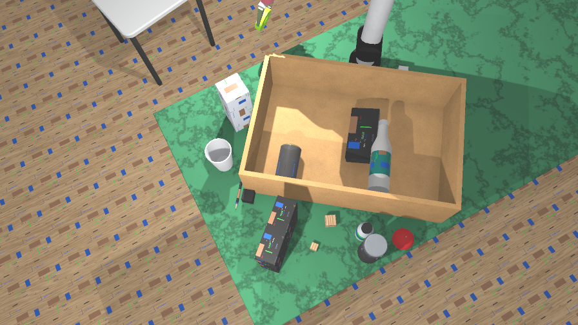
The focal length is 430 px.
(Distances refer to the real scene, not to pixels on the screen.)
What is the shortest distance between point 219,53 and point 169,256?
1163 millimetres

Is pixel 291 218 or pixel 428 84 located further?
pixel 428 84

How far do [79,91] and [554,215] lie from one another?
8.462 feet

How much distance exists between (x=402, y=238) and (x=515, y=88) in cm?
67.4

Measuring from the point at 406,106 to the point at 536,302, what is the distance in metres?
1.24

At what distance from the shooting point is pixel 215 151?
132.7 centimetres

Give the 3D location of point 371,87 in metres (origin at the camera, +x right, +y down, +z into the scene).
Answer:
(0.265, -0.240, 1.367)

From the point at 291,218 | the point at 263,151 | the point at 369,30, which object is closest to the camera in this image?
the point at 291,218

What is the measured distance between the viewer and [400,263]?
6.677 feet

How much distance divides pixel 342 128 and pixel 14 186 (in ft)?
5.93

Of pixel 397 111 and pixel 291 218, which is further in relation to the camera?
pixel 397 111

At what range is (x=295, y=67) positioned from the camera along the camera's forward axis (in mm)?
1335

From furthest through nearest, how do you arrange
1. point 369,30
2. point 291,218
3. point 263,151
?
1. point 263,151
2. point 369,30
3. point 291,218

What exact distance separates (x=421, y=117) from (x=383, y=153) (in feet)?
0.83

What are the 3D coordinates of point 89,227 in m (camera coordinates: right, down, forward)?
(-0.995, 0.323, 2.131)

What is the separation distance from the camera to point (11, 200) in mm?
2189

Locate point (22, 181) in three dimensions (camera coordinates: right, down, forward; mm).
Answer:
(-1383, 99, 2222)

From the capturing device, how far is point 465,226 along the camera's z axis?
208.7 cm

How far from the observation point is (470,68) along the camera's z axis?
4.796ft

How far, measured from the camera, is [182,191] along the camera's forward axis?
218.2 cm

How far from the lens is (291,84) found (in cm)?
143.6

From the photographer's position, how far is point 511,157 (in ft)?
4.43
